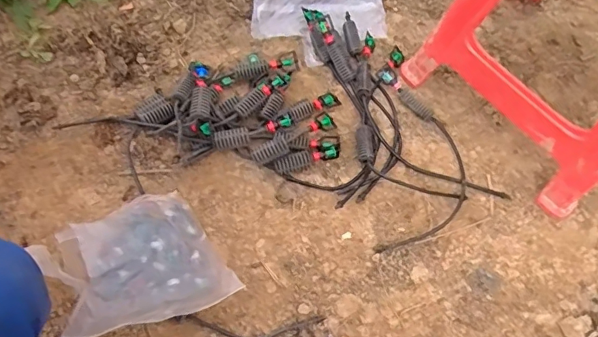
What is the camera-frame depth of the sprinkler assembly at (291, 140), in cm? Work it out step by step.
Edges: (251, 158), (335, 123)
Real size across the view: about 14.5 cm
Size in pixels = sqrt((335 - 251)^2 + (158 - 123)^2) = 91 px
Focal length: about 470 px
Distance = focal length * real size / size in pixels = 470 * 14.5 / 91 = 74.9 cm
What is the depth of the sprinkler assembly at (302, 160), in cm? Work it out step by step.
Edges: (273, 168), (340, 149)
Real size across the view: about 11.1 cm
Size in pixels = sqrt((340 - 273)^2 + (168 - 149)^2) = 70 px
Distance = focal length * real size / size in pixels = 470 * 11.1 / 70 = 74.5 cm
